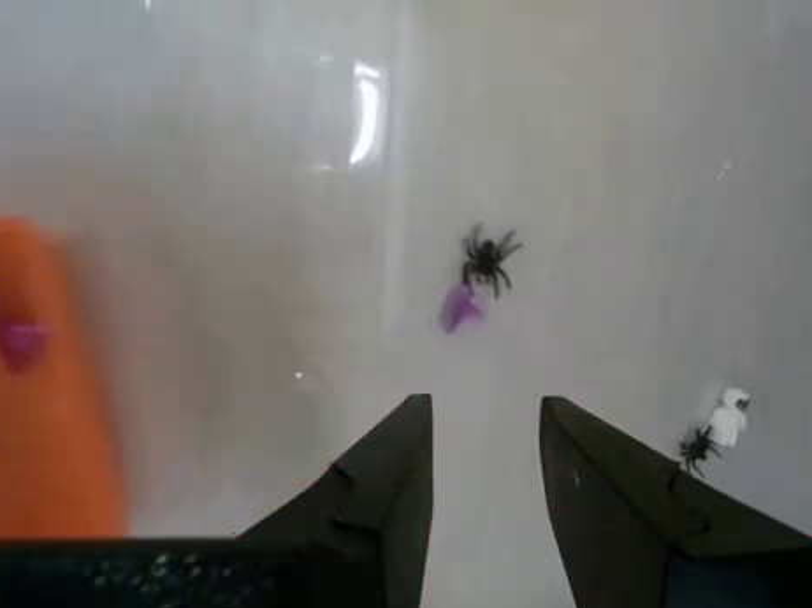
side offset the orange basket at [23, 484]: left: 18 centimeters
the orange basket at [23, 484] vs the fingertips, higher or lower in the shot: lower
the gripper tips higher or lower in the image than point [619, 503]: higher
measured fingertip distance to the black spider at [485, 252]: 16 centimeters
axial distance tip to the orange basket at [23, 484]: 9 centimeters
